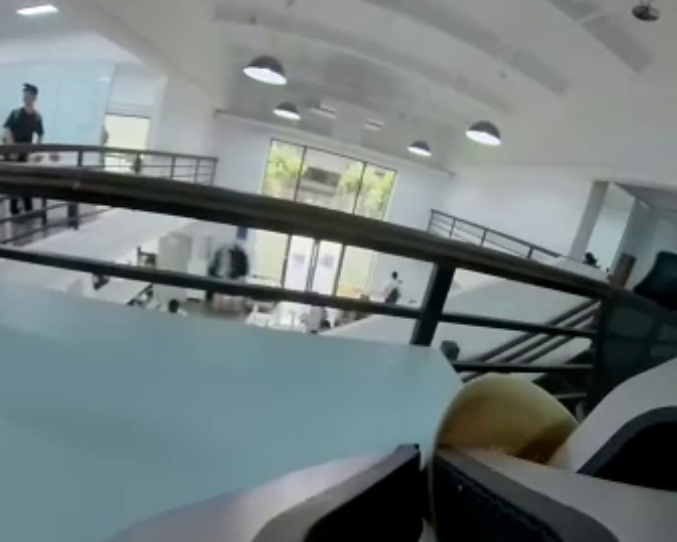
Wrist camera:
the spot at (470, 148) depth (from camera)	6.07 meters.
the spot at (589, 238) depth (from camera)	3.43 meters.
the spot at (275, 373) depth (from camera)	0.55 meters.
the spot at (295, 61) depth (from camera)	5.59 meters.
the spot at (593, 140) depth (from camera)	3.12 meters.
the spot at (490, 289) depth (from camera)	2.50 meters.
